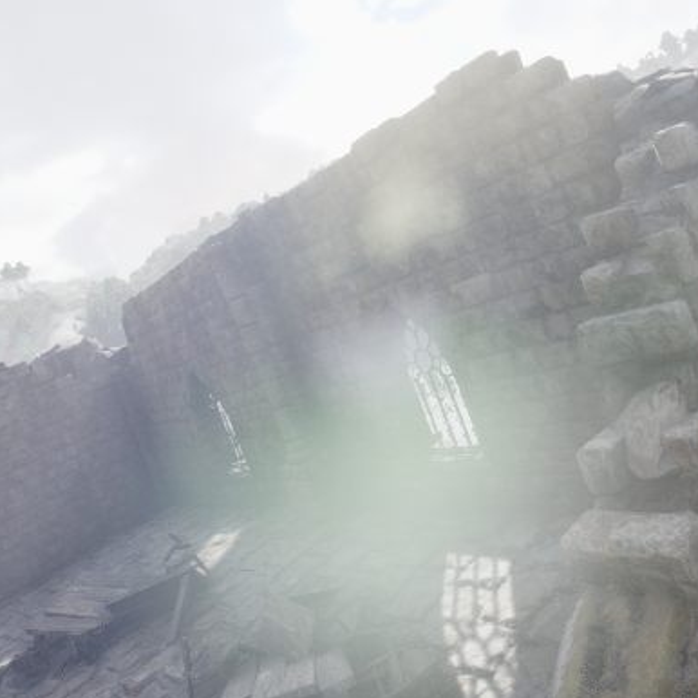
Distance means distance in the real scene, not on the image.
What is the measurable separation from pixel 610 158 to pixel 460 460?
5916mm

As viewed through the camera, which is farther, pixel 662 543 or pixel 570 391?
pixel 570 391

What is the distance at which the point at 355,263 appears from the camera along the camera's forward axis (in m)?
10.8

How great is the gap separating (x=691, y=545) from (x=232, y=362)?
12.8 meters

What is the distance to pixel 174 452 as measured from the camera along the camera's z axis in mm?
19759

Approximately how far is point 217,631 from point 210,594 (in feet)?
5.72

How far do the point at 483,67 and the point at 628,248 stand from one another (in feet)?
13.2

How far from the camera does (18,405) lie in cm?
1925

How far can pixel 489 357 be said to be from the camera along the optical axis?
9.30 m

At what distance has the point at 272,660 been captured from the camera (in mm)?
8949

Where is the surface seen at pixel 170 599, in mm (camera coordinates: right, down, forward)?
(-3458, 4843, 12604)

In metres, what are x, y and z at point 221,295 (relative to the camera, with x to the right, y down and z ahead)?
(-3.09, -1.40, 14.53)

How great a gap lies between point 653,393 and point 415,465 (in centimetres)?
761

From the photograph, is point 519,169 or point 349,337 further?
point 349,337

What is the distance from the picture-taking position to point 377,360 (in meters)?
11.3

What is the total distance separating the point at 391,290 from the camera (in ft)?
34.0

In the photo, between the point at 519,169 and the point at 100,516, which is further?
the point at 100,516

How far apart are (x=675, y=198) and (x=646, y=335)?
152 cm

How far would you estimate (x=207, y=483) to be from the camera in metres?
18.8

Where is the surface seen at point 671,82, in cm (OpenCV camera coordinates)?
(361, -298, 585)

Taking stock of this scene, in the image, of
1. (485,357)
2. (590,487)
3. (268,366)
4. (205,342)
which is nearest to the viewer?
(590,487)

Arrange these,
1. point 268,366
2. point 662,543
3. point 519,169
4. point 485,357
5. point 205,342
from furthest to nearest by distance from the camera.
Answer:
point 205,342 > point 268,366 > point 485,357 > point 519,169 > point 662,543

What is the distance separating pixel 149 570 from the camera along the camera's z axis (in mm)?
15813
